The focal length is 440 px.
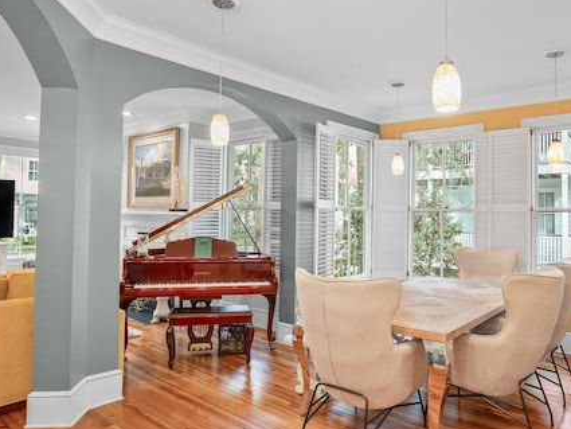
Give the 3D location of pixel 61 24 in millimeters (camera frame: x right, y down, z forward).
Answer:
(-1298, -1105, 2747)

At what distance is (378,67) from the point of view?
4.01 metres

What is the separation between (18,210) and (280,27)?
6.04 metres

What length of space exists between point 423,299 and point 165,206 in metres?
4.20

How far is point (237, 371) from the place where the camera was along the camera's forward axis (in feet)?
12.4

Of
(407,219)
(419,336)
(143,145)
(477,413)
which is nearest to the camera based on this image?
(419,336)

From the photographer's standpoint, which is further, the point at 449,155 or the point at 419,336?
the point at 449,155

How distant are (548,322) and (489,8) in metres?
2.01

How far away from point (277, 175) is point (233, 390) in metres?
2.76

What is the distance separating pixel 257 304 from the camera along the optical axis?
5.47 metres

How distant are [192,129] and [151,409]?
3.86 metres

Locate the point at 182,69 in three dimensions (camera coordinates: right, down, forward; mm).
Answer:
(-824, -1175, 3697)

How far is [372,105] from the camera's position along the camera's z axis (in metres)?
5.32

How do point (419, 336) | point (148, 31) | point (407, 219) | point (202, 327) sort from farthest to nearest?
point (407, 219)
point (202, 327)
point (148, 31)
point (419, 336)

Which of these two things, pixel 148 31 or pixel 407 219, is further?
pixel 407 219

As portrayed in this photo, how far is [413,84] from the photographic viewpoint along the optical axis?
4410mm

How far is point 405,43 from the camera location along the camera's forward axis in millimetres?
3426

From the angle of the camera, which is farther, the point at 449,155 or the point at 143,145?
the point at 143,145

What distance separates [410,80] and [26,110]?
5.01 metres

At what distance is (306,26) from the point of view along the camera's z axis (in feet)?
10.6

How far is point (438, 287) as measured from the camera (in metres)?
3.38

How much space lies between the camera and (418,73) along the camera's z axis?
408 cm

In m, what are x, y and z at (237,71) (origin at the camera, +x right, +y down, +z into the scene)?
(-0.42, -1.28, 4.05)
